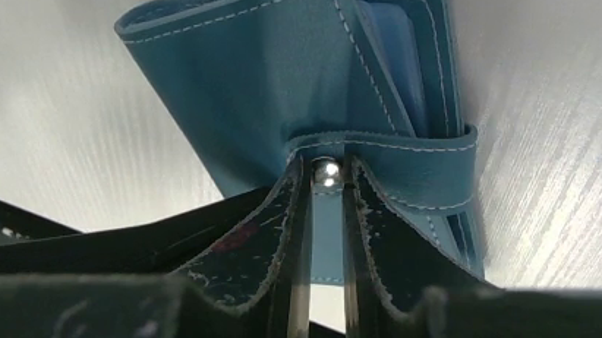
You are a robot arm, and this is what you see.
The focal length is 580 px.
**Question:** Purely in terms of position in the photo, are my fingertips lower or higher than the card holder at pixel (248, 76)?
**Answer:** lower

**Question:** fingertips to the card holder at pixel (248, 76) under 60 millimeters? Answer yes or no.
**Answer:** yes

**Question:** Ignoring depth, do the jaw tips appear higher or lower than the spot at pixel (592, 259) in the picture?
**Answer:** higher

